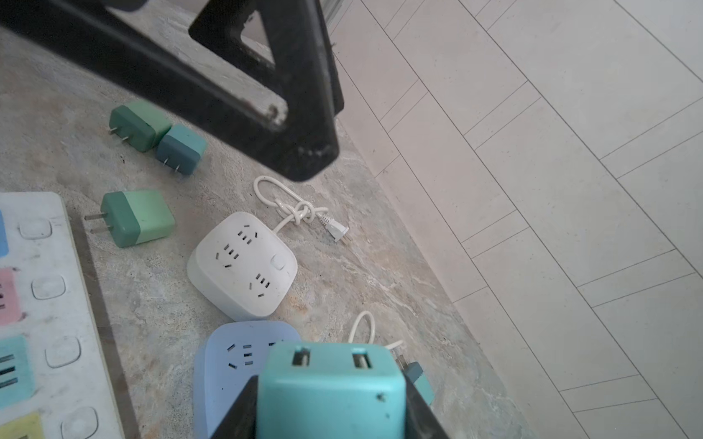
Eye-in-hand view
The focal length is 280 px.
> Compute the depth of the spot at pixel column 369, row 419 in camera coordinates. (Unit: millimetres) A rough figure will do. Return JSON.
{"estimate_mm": 70}
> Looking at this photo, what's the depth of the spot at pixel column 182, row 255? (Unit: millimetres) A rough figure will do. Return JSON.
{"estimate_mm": 264}
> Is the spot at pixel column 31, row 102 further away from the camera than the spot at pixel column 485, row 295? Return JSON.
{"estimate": false}
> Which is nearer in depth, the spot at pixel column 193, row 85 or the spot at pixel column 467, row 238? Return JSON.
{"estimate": "spot at pixel column 193, row 85"}
